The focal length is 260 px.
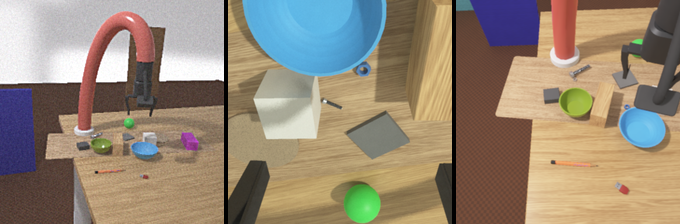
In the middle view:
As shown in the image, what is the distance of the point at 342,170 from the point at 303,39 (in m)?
0.200

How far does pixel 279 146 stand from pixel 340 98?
10.6 cm

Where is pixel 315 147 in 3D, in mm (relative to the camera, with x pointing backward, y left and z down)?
(-342, 31, 45)

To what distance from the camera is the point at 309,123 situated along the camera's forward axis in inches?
9.83

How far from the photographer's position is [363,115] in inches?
11.99

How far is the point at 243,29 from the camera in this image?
0.247 m

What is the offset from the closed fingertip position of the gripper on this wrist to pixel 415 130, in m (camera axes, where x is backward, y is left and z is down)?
(-0.198, -0.086, -0.004)

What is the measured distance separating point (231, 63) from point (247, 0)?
0.091 metres

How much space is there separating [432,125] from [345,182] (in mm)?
154

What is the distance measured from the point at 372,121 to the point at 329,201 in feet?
0.603

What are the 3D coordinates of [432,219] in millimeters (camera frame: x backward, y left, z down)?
(-446, -158, 184)

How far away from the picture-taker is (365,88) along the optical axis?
281mm

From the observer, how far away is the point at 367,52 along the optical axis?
0.216 meters

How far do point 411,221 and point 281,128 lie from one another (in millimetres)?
317

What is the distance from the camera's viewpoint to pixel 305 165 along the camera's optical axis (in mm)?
365

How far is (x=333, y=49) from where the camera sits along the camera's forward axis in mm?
239

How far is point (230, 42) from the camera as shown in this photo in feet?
0.836

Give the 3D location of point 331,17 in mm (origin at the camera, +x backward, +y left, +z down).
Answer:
(-231, 7, -82)

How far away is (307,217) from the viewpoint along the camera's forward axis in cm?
45.5
